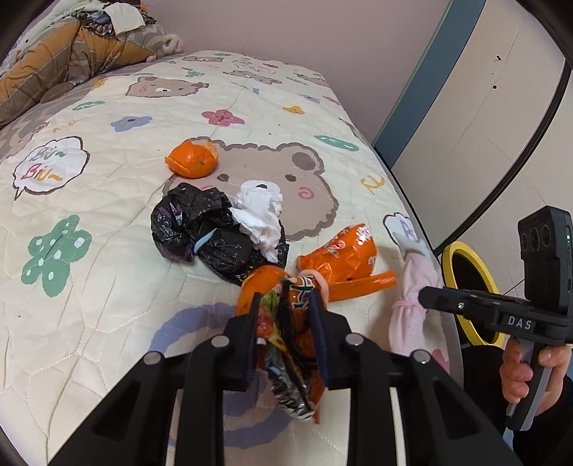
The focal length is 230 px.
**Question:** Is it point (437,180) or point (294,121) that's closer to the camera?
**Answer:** point (294,121)

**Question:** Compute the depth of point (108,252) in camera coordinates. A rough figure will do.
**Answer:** about 15 cm

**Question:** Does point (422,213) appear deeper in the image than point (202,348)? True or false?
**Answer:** true

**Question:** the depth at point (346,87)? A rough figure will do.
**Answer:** about 139 cm

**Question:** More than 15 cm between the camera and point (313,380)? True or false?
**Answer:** false

